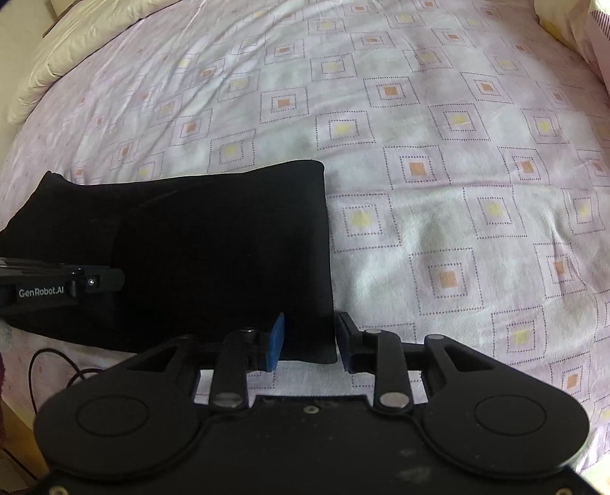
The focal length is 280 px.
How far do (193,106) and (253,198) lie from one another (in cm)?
14.7

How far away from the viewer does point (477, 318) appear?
0.144 meters

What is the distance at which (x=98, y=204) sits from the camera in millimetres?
208

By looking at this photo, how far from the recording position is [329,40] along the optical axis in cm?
23.3

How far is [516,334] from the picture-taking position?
0.136 m

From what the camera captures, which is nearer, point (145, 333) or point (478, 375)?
point (478, 375)

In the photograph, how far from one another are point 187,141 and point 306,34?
0.173m

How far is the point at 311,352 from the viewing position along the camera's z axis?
148mm

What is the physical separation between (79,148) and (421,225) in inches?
16.45

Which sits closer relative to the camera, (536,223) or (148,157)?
(536,223)

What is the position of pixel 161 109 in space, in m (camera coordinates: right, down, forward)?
(-0.165, -0.154, 0.249)

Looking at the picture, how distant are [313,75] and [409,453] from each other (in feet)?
0.871

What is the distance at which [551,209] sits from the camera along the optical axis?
5.84 inches

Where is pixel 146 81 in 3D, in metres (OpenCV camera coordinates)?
(-0.219, -0.222, 0.276)

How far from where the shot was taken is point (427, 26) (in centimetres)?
21.8

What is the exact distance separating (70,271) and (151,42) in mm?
426

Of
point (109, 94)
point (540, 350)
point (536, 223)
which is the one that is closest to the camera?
point (540, 350)

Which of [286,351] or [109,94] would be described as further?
[109,94]

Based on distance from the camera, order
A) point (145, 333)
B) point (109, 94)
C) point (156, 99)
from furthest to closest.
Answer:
point (109, 94), point (156, 99), point (145, 333)

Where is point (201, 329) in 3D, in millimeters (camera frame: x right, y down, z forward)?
(-70, 50, 164)

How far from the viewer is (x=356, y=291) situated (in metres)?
0.163

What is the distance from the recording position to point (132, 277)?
0.615 ft

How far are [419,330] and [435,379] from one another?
0.272ft
